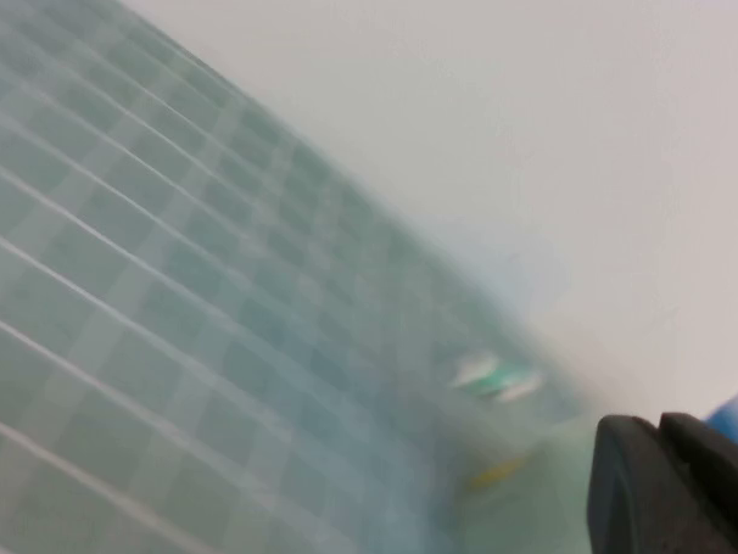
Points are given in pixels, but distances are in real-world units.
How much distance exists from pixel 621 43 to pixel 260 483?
1.354 ft

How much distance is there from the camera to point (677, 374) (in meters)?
0.707

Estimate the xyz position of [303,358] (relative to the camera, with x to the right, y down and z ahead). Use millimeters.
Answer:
(-33, 42, 380)

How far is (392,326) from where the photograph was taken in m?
0.462

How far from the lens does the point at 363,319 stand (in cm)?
44.4

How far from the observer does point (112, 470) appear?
26.1cm

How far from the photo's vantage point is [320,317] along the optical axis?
0.416 meters

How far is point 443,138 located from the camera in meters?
0.579

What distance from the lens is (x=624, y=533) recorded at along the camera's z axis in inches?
3.95

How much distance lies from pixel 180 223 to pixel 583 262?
0.377 meters

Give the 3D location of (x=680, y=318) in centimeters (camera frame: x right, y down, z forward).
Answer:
(28.0, 3.7, 67.2)

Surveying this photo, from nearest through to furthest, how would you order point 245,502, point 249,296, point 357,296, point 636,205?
point 245,502 < point 249,296 < point 357,296 < point 636,205

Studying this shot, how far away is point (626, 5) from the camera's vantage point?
52.4 centimetres

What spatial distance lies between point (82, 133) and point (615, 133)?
1.272 ft

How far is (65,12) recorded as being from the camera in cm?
48.2

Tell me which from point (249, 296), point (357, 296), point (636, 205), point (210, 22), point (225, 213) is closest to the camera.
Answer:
point (249, 296)

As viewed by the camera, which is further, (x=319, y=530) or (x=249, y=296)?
(x=249, y=296)

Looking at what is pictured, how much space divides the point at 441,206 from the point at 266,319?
0.270m

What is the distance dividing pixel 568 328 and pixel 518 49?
10.37 inches

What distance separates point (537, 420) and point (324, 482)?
0.230 meters

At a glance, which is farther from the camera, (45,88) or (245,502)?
(45,88)

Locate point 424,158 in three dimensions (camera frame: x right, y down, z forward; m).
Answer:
(0.044, -0.094, 0.589)
